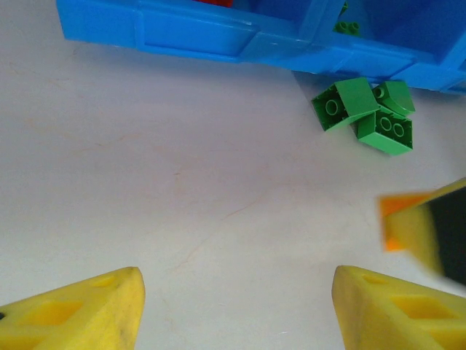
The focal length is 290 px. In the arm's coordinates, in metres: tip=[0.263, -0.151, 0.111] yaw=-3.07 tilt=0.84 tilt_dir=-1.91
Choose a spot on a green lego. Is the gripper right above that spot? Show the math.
Green lego: pixel (348, 100)
Where the gripper would land: (175, 273)
Offset right in the image ~ 0.126 m
Offset up in the image ~ 0.130 m
Image right, in the arm's axes = (cos(yaw), sin(yaw)) = (cos(-3.07), sin(-3.07)) = (-0.997, -0.072)
Image up, in the arm's axes = (-sin(yaw), cos(yaw)) = (0.072, -0.997)
Move = offset right * image right + offset up * image up = 0.126 * (-0.997, -0.072) + 0.130 * (0.072, -0.997) = (-0.116, -0.139) m
Target = tip + move = (0.263, -0.151) + (-0.116, -0.139) = (0.147, -0.290) m
Length of the move = sqrt((-0.116)**2 + (-0.139)**2) = 0.181 m
Lined up (within 0.02 m)? 0.181 >= 0.02, so no
